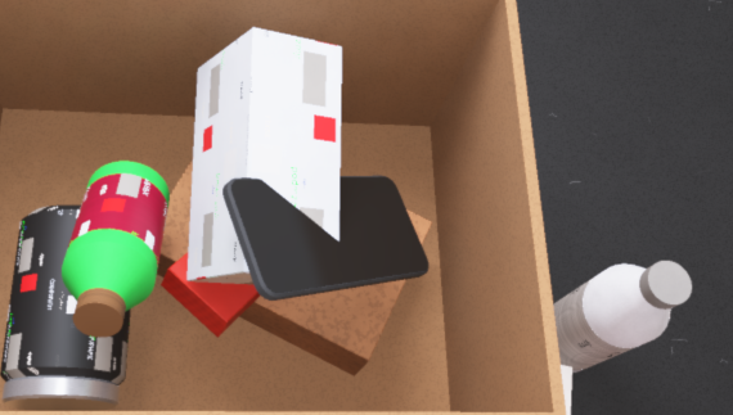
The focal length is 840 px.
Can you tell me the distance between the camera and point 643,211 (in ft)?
2.620

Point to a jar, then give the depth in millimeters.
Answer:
[48,332], 580 millimeters

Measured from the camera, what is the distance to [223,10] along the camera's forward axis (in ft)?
1.957

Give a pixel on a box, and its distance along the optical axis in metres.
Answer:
(264, 136), 0.522 metres

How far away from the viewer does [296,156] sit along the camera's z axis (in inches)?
20.95

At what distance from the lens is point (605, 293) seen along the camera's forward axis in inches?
24.10

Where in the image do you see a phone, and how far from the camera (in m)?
(315, 255), 0.519 m

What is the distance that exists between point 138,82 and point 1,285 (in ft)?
0.652

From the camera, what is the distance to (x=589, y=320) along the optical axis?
62.9 cm

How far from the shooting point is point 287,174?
1.729 feet

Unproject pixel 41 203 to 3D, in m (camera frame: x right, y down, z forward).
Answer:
(-0.275, -0.003, 0.700)

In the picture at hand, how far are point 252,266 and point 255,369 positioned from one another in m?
0.225

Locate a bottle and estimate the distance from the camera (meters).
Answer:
(617,311), 0.603 meters

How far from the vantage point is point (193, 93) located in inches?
27.95

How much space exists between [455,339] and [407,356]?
0.154 feet

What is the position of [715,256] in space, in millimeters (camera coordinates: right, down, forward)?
(319, 44, 795)

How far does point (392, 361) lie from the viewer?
0.705 m
